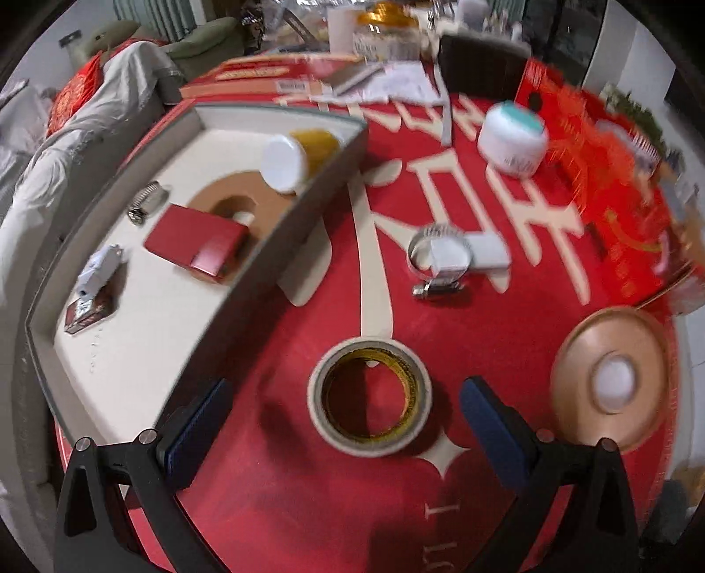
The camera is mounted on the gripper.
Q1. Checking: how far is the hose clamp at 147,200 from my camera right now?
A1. 17.5 cm

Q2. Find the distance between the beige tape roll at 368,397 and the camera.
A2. 12.5 cm

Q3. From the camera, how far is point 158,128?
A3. 25.7 cm

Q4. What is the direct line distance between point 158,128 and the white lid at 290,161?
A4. 31.9 cm

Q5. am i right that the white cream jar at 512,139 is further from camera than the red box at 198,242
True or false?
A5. true

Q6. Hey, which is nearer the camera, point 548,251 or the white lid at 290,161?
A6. the white lid at 290,161

